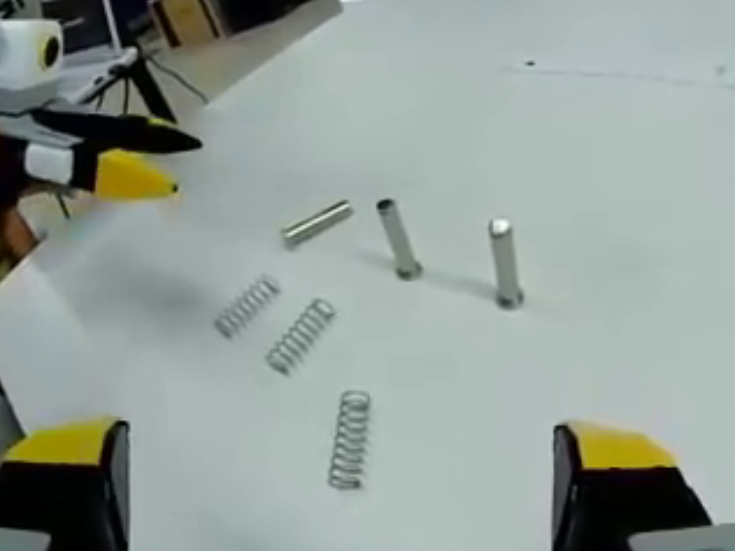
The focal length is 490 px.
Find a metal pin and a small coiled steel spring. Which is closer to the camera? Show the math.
Metal pin: pixel (408, 266), depth ≈ 31.4 cm
Small coiled steel spring: pixel (252, 301), depth ≈ 35.5 cm
Comparison: 31.4 < 35.5
Closer to the camera: metal pin
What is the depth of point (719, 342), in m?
0.194
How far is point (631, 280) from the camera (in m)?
0.250
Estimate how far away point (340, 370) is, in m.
0.279
